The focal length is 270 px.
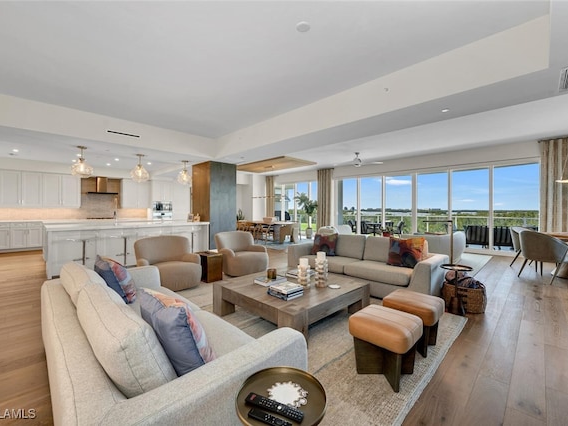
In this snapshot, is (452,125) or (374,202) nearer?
(452,125)

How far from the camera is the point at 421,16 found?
216 centimetres

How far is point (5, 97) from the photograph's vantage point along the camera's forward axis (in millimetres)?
3710

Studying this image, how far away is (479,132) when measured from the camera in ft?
18.6

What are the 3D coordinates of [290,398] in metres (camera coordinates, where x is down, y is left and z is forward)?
(0.69, -0.03, 1.00)

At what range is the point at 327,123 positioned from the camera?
12.5 ft

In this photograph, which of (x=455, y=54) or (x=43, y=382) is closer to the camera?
(x=43, y=382)

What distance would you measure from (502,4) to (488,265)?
5520 mm

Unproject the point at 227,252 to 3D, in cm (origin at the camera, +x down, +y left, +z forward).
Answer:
(71, 101, 483)

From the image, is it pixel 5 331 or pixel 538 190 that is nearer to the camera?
pixel 5 331

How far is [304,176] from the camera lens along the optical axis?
11.5 metres

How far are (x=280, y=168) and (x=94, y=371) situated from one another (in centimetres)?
878

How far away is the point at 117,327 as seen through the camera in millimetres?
1093

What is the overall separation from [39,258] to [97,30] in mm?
6756

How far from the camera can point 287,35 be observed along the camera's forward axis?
7.91ft

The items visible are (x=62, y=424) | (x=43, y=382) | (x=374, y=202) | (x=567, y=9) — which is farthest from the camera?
(x=374, y=202)

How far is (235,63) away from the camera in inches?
113

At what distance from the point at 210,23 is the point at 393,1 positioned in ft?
4.83

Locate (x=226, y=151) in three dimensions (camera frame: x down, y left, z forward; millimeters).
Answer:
(-1327, 1236, 5781)

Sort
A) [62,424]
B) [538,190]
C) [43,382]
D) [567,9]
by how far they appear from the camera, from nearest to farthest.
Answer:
1. [62,424]
2. [567,9]
3. [43,382]
4. [538,190]

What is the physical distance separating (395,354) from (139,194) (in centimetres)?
1035

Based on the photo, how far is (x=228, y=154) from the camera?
575cm

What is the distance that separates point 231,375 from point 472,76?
10.5ft
